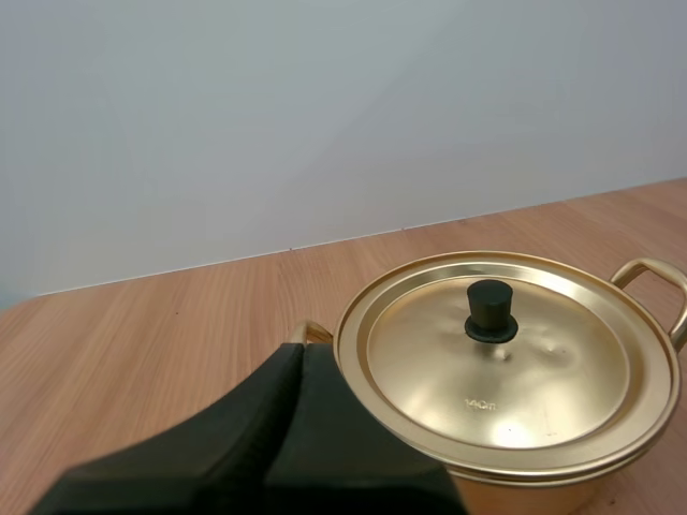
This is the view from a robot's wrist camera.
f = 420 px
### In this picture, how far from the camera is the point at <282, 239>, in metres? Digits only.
0.493

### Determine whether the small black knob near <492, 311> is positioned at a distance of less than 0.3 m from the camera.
Yes

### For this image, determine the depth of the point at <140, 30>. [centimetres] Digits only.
37.0

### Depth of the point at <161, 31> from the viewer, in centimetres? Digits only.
37.2

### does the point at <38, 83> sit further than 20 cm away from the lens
Yes

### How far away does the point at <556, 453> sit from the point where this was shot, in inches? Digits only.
6.1

